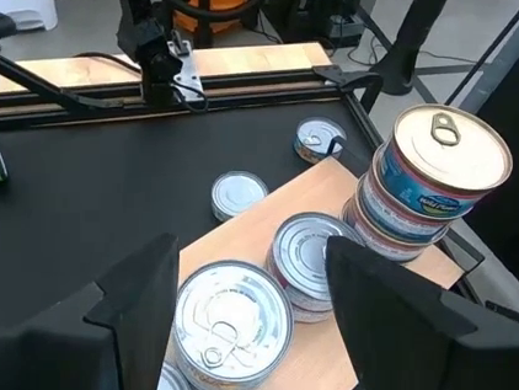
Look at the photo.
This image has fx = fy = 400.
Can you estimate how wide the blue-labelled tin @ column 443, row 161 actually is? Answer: I'd say 76 mm.
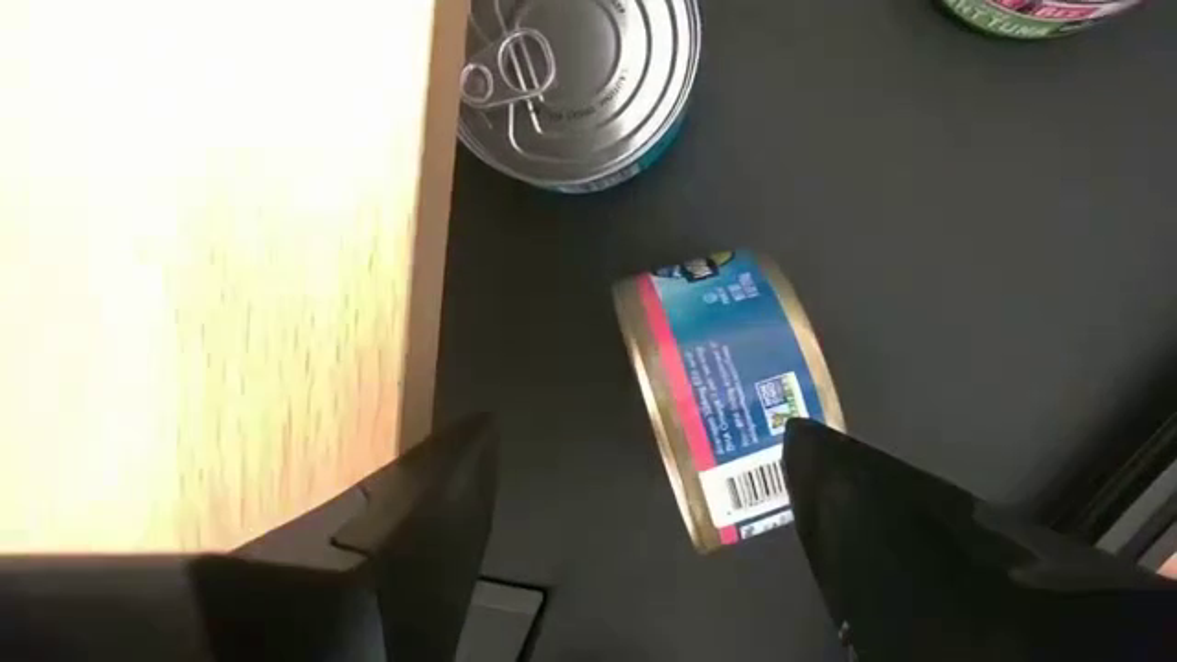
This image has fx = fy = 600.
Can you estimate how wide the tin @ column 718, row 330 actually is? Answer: I'd say 42 mm.
